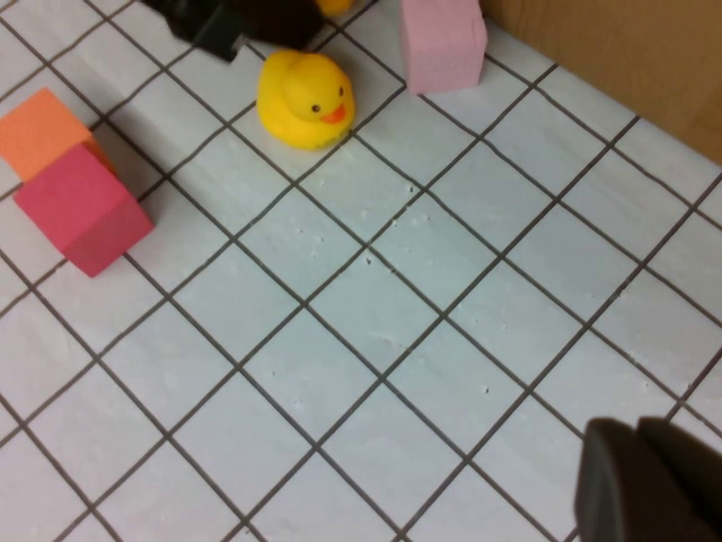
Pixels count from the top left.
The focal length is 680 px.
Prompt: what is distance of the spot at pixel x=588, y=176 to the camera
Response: Roughly 12.8 in.

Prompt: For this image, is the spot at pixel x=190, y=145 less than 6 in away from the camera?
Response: No.

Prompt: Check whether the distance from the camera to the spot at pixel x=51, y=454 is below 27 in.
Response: Yes.

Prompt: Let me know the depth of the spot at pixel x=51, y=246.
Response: Roughly 12.5 in.

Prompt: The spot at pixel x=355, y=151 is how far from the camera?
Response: Roughly 13.1 in.

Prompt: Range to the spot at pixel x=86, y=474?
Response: Roughly 11.1 in.

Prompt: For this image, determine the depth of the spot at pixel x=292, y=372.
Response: Roughly 11.6 in.

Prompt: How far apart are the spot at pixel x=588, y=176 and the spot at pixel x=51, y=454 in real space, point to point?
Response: Roughly 10.6 in.

